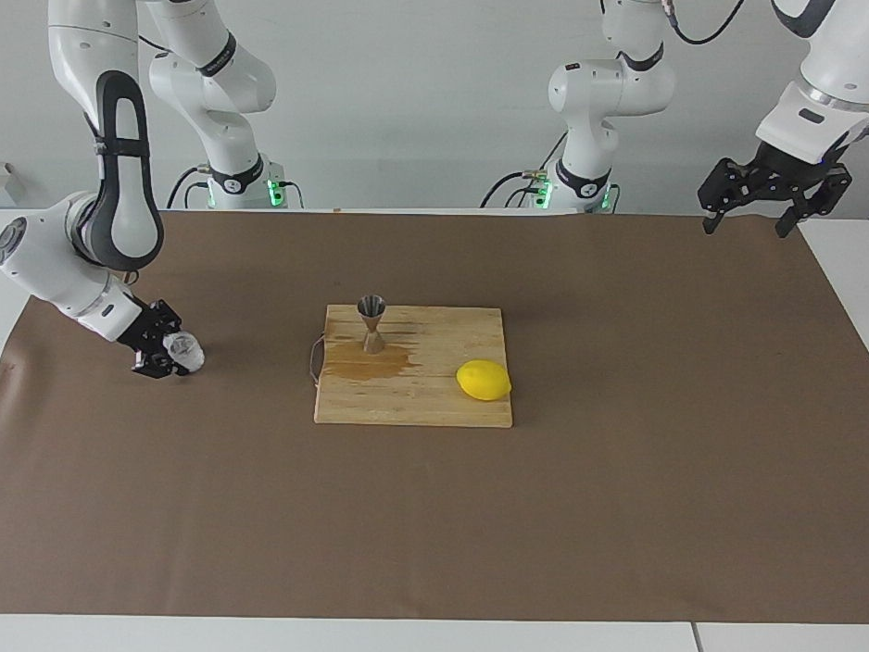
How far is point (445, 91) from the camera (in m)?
1.70
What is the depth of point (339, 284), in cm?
113.4
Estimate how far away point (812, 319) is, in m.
1.09
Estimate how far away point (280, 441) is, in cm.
93.4
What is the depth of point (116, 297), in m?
0.84
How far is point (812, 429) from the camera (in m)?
0.96
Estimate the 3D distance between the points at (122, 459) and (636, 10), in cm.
114.9
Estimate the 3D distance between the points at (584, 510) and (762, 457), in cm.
32.3
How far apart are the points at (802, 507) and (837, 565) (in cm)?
8.5
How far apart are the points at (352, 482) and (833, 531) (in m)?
0.73
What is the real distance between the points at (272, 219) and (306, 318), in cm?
28.3
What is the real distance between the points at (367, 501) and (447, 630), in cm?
21.0
